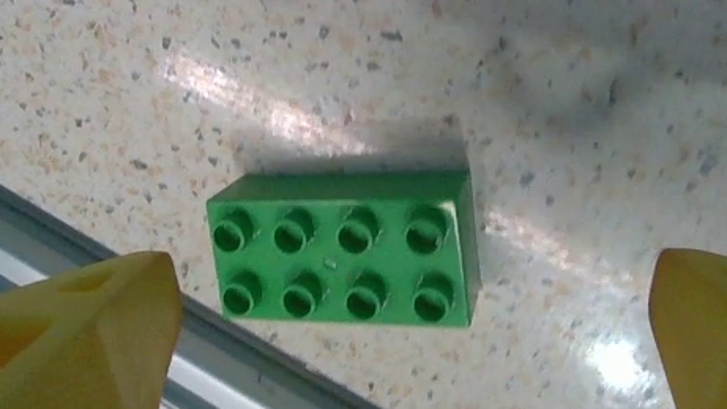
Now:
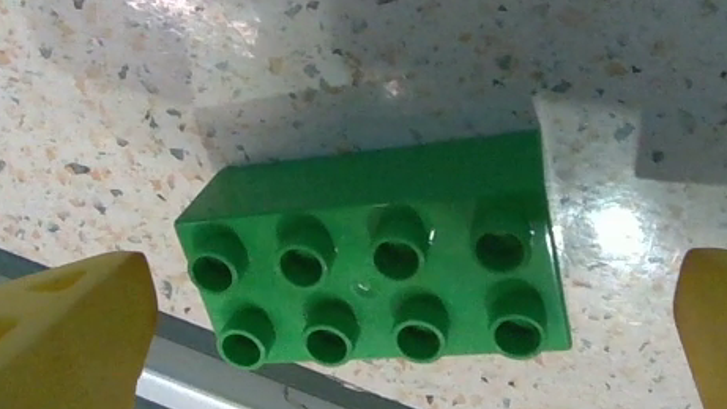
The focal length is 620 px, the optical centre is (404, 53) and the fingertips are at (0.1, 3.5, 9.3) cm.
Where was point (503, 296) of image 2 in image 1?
[423, 277]
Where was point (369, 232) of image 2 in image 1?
[338, 221]
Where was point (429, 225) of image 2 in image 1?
[380, 219]
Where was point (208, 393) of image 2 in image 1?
[202, 369]
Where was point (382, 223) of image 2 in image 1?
[348, 216]
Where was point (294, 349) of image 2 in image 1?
[274, 304]
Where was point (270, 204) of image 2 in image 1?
[273, 196]
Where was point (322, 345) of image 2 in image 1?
[294, 302]
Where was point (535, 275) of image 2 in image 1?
[446, 265]
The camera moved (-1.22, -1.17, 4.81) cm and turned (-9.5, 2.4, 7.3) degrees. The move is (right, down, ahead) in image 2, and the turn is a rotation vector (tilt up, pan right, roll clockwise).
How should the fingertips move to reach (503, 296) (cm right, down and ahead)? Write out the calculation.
In image 1: (423, 277)
Lens distortion: small
Corrected for the turn = (423, 277) rotated by (9.5, -2.4, -7.3) degrees = (417, 164)
Parallax in y = 164 - 296 = -132 px
Pixels from centre = 164 - 53 = 111 px
Depth = (focal length * move down - pixels from centre * move ahead) / parallax = (620 * (-1.17) - 111 * 4.81) / (-132) = (-725.4 - 533.91) / (-132) = -1259.31 / (-132) = 9.5 cm
Right of the camera = (x - centre x) * depth / focal length = (503 - 404) * 9.5 / 620 = 1.5 cm
Down from the camera = (y - centre y) * depth / focal length = (296 - 53) * 9.5 / 620 = 3.7 cm
From the fingertips = (right, down, depth) - fingertips = (1.5, 3.7, 9.5) - (0.1, 3.5, 9.3) = (1.4, 0.2, 0.2) cm
Between the fingers? yes
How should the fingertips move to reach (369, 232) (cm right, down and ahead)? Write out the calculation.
In image 1: (338, 221)
Lens distortion: small
Corrected for the turn = (338, 221) rotated by (9.5, -2.4, -7.3) degrees = (329, 124)
Parallax in y = 124 - 232 = -108 px
Pixels from centre = 124 - 53 = 71 px
Depth = (focal length * move down - pixels from centre * move ahead) / parallax = (620 * (-1.17) - 71 * 4.81) / (-108) = (-725.4 - 341.51) / (-108) = -1066.91 / (-108) = 9.9 cm
Right of the camera = (x - centre x) * depth / focal length = (369 - 404) * 9.9 / 620 = -0.6 cm
Down from the camera = (y - centre y) * depth / focal length = (232 - 53) * 9.9 / 620 = 2.9 cm
From the fingertips = (right, down, depth) - fingertips = (-0.6, 2.9, 9.9) - (0.1, 3.5, 9.3) = (-0.7, -0.6, 0.6) cm
Between the fingers? maybe
